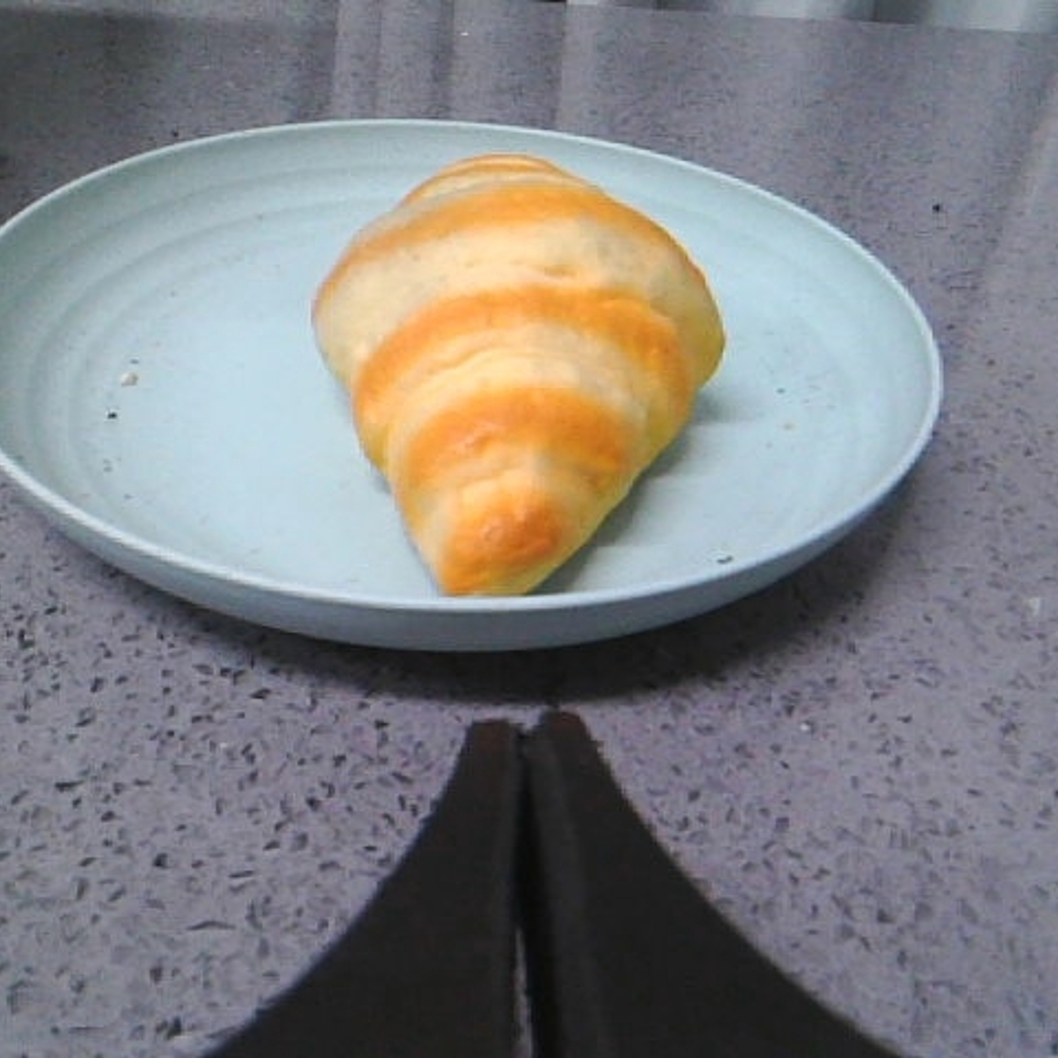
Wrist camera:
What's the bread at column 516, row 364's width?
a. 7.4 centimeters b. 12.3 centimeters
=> a. 7.4 centimeters
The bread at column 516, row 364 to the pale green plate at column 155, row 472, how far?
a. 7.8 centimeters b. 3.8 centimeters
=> a. 7.8 centimeters
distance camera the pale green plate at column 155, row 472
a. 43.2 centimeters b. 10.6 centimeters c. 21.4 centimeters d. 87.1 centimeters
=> c. 21.4 centimeters
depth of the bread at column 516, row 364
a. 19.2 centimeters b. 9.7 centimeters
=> a. 19.2 centimeters
